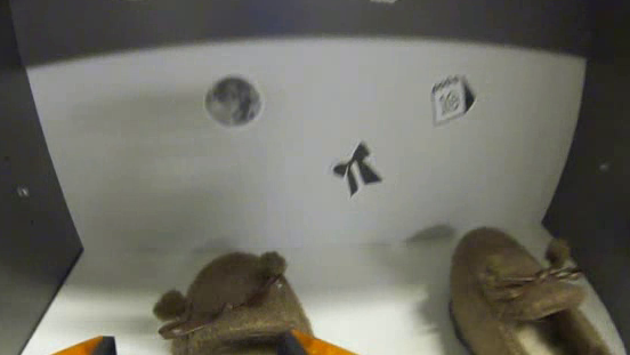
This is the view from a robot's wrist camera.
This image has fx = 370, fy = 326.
Distance between the point at (x=97, y=260) and the white shelf at (x=120, y=303) please -> About 0.068 metres
Distance, the point at (x=284, y=54) to the point at (x=271, y=179)? -> About 0.110 metres
Guess how far the white shelf at (x=120, y=303) is from the lens. -> About 0.248 metres
Estimate the camera's range to the point at (x=284, y=54). -> About 0.237 metres
how far away is the point at (x=380, y=67) from the camera in this shot -> About 0.253 metres
Give the depth of the point at (x=97, y=260) relative to the camera. -> About 0.287 metres
What distance separates the point at (x=102, y=267) from the camera? -> About 0.281 metres
